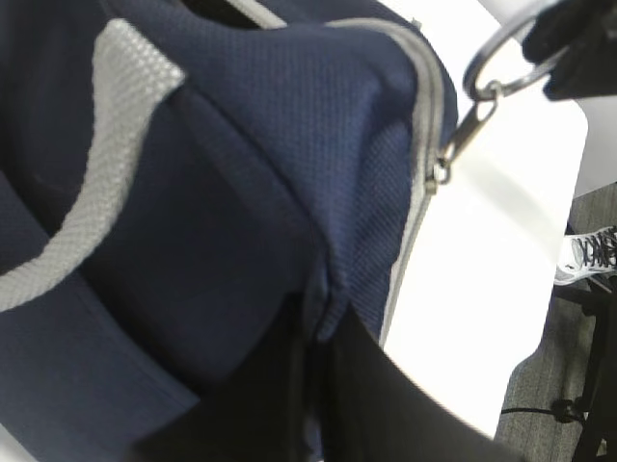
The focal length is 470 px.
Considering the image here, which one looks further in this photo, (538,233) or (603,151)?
(603,151)

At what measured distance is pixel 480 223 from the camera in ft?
1.42

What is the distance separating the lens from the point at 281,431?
2.42 inches

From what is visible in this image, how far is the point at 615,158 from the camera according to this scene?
0.72 metres

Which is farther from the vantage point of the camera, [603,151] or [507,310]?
[603,151]

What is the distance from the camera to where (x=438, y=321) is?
0.38 meters

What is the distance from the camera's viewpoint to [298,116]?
9.9cm

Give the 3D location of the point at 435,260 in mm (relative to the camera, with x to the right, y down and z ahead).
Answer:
(105, 38, 395)

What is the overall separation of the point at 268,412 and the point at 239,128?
5.9cm

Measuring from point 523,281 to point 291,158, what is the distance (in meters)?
0.39

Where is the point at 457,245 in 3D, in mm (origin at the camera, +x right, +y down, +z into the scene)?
(128, 26, 410)

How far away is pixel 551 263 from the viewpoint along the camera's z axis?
0.45 metres

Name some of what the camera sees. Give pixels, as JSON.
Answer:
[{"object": "metal ring", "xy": [505, 53]}]

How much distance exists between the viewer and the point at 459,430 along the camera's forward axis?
0.209 feet

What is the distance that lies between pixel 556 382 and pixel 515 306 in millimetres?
1315

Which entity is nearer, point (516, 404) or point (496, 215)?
point (496, 215)

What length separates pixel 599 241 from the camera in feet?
3.92

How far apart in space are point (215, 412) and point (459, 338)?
34.7cm
